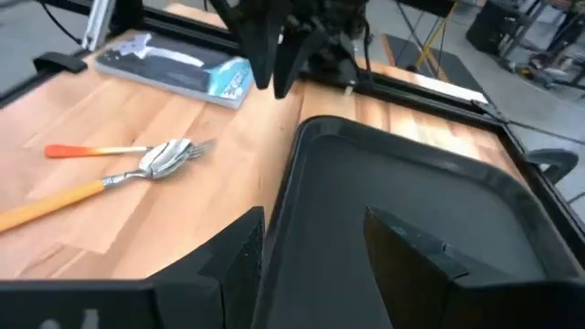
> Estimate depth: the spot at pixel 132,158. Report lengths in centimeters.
Roughly 32.8 centimeters.
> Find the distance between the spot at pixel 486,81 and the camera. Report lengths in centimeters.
Roughly 318.9 centimeters.
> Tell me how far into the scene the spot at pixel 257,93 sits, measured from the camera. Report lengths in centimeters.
Roughly 48.3 centimeters.
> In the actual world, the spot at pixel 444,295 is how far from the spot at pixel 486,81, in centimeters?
Roughly 388.3 centimeters.
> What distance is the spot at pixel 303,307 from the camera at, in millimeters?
Roughly 251 millimeters.
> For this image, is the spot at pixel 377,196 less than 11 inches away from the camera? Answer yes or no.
No.
